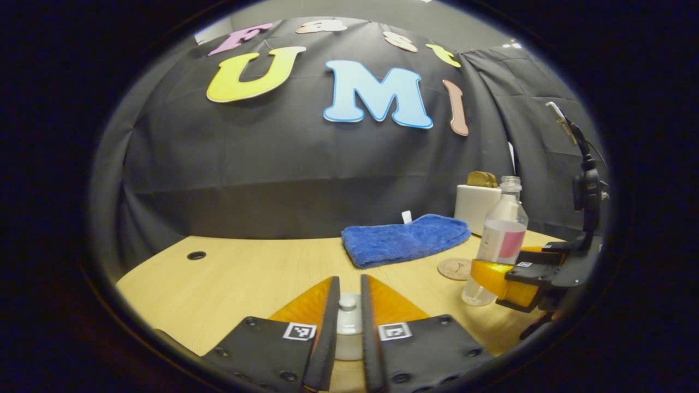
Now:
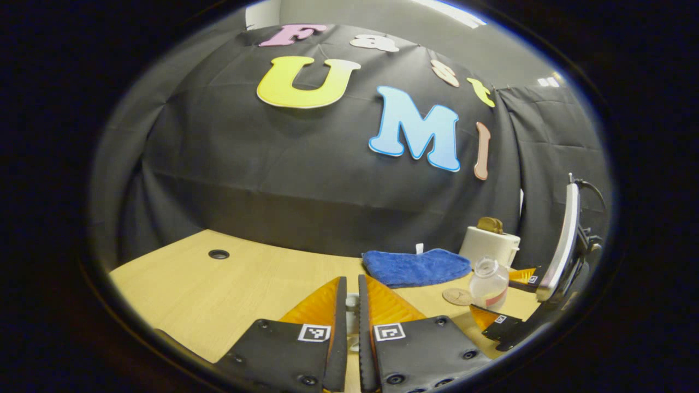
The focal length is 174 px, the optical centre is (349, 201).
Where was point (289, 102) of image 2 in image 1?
[237, 95]
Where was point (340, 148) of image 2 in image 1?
[294, 126]
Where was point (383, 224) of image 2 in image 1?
[358, 196]
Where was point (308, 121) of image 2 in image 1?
[259, 108]
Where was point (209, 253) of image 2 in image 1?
[188, 256]
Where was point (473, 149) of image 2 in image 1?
[445, 105]
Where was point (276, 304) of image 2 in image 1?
[241, 296]
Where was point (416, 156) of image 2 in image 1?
[379, 118]
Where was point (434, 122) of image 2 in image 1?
[394, 83]
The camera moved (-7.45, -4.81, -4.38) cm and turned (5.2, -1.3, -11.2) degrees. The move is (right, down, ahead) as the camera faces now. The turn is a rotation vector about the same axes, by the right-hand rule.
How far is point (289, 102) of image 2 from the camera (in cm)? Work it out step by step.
In image 1: (237, 95)
Lens distortion: too large to triangulate
Depth ≈ 45.5 cm
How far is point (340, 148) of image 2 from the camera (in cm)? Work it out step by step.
In image 1: (294, 126)
Lens distortion: too large to triangulate
Depth ≈ 50.8 cm
